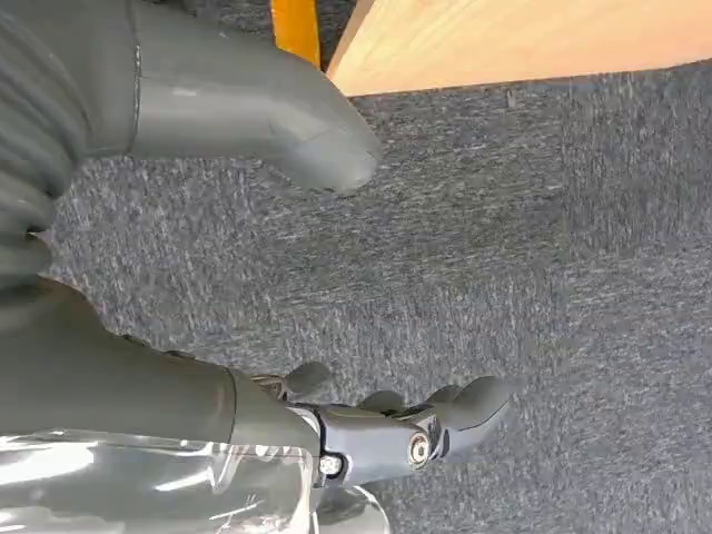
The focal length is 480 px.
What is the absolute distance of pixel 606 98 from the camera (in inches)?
31.16

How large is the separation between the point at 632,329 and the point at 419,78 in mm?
652

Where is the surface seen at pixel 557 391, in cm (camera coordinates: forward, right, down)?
(90.5, 39.1, 24.0)

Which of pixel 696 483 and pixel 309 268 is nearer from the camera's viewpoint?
pixel 309 268

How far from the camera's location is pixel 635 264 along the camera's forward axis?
868mm

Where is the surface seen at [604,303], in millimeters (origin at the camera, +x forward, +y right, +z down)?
(876, 468, 68)

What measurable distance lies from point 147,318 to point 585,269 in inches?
29.60

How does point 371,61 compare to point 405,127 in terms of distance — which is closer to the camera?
point 371,61

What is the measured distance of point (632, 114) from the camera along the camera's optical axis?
804mm

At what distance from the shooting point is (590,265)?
2.801ft

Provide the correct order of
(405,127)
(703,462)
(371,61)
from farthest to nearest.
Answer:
(703,462)
(405,127)
(371,61)

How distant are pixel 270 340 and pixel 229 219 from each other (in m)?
0.208

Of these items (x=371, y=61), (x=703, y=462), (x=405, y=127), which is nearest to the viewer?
(x=371, y=61)

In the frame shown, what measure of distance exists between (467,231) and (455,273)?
7.3cm

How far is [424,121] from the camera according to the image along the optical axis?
0.756 metres

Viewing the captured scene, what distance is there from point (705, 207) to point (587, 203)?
0.253 m

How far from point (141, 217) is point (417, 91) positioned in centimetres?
45.8

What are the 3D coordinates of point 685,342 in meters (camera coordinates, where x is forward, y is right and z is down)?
(0.925, 0.665, 0.151)

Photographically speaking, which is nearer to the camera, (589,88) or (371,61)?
(371,61)

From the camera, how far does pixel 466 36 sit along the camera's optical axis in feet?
1.170

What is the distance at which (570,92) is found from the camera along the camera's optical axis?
0.779 m

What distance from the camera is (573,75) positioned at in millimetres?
770

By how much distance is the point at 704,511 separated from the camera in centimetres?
103.7
